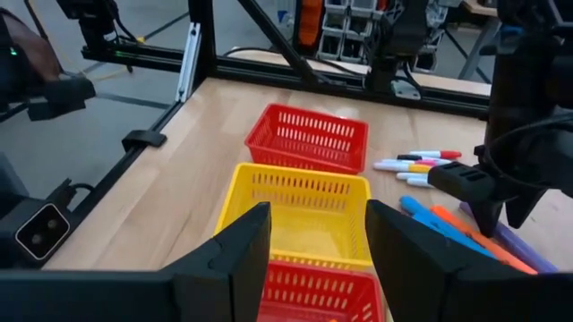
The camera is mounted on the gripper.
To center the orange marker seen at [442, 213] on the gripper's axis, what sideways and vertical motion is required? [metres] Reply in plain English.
Aligning the claw with the orange marker seen at [442, 213] in the tool frame takes 0.18m to the right and 0.13m down.
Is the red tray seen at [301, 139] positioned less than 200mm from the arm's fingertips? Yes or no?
no
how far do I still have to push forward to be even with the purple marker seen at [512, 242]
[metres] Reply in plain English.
Along the gripper's pointing direction, the purple marker seen at [512, 242] lies ahead of the fingertips by 0.18m.
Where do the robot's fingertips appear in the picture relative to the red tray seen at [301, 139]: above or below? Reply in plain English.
In the picture, the robot's fingertips are below the red tray seen at [301, 139].
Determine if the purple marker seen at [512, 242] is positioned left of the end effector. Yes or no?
no
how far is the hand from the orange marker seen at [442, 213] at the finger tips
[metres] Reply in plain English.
The separation between the fingertips and the orange marker seen at [442, 213] measures 0.32m.
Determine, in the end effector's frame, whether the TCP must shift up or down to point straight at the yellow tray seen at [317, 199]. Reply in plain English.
In the gripper frame, pointing straight at the yellow tray seen at [317, 199] requires the gripper to move down.
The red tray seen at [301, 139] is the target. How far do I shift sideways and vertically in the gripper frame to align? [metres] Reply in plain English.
The sideways and vertical offset from the gripper's axis to the red tray seen at [301, 139] is 0.01m to the right and 0.07m down.
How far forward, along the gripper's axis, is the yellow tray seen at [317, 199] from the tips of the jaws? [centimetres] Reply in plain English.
The yellow tray seen at [317, 199] lies ahead of the gripper tips, along the gripper axis, by 22cm.
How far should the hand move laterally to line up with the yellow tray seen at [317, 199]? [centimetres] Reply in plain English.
To be in line with the yellow tray seen at [317, 199], the fingertips should slide 2cm to the right.
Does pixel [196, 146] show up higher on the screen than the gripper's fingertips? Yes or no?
Yes.
